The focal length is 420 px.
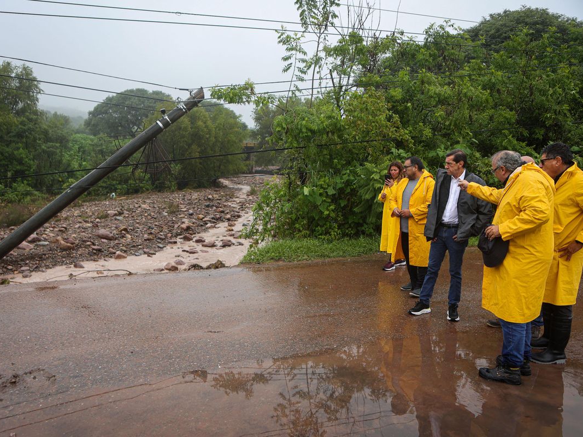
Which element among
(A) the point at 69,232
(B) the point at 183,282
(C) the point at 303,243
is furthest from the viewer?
(A) the point at 69,232

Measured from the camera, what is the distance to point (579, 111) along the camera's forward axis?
1293 centimetres

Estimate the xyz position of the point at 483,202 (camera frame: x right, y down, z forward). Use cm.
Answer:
(204, -17, 452)

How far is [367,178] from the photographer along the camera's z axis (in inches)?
345

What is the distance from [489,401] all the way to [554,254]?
1.57 meters

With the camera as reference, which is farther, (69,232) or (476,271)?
(69,232)

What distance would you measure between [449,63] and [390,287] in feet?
33.0

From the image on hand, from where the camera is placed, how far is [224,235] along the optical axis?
1892 cm

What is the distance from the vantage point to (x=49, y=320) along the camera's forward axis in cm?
509

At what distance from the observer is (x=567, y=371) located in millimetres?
3839

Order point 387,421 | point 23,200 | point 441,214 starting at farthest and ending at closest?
1. point 23,200
2. point 441,214
3. point 387,421

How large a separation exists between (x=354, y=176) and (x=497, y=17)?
32.1 meters

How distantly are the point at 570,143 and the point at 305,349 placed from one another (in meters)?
11.1

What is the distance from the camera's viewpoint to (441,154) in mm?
9660

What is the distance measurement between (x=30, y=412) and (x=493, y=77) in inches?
512

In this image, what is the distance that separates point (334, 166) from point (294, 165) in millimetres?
989

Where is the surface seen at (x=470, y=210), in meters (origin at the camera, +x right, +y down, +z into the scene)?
(1.92, -0.09, 4.57)

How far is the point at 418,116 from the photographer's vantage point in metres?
10.9

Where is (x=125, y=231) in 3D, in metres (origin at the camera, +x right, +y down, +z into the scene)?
(-6.93, 0.54, 17.71)

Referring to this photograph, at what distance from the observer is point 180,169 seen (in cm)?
3654

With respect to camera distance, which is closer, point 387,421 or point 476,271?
point 387,421

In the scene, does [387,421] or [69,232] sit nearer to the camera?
[387,421]

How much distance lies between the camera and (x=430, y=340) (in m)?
4.49
